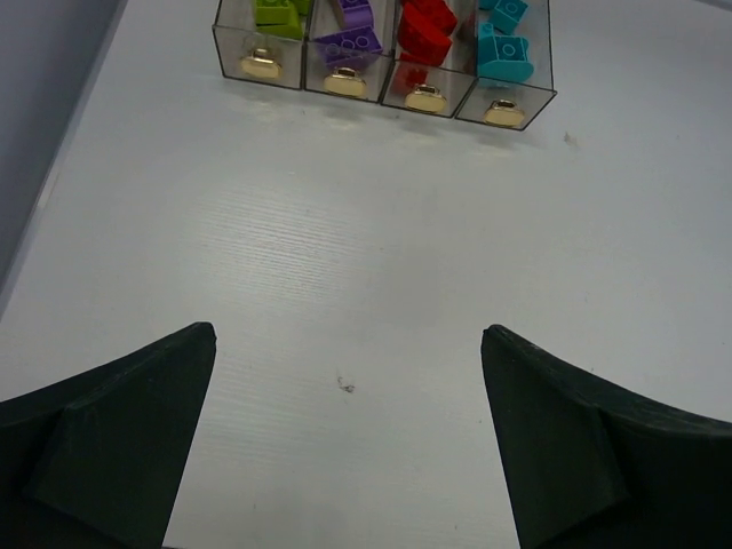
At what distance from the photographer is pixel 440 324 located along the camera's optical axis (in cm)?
40.7

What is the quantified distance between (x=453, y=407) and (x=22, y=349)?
0.36 meters

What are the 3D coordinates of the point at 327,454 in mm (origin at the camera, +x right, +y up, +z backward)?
(-28, -142, -366)

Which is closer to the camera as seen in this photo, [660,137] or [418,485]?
[418,485]

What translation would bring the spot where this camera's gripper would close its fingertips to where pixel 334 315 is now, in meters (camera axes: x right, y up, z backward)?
(-0.018, -0.013, -0.245)

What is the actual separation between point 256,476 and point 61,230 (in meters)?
0.27

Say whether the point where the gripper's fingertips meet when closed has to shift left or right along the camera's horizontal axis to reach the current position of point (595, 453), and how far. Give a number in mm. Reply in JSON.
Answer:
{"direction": "right", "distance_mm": 46}

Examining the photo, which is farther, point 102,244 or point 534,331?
point 534,331

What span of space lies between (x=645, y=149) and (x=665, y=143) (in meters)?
0.03

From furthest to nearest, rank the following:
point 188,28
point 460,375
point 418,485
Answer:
point 188,28 > point 460,375 > point 418,485

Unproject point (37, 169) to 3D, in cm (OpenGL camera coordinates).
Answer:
(-28.6, 9.8, -39.0)

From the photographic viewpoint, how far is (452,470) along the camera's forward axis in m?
0.38

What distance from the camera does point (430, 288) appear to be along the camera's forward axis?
0.41 m

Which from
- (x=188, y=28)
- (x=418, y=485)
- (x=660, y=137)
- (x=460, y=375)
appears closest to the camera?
(x=418, y=485)

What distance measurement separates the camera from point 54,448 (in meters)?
0.07

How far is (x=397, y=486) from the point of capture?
1.208ft

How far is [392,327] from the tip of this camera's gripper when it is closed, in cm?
25.4

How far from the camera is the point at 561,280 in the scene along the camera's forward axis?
0.44 metres

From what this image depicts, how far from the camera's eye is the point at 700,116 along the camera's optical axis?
20.28 inches

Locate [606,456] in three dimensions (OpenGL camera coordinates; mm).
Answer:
(40, -29, -72)

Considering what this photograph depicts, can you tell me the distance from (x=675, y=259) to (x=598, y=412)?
0.48 m

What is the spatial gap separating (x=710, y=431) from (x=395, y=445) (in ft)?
1.10

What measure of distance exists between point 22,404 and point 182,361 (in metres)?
0.04

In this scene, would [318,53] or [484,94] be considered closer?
[318,53]

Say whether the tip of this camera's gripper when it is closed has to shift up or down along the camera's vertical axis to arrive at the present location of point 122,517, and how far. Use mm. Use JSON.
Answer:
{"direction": "down", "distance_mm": 33}

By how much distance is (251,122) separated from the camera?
428 mm

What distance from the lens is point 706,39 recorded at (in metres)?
0.55
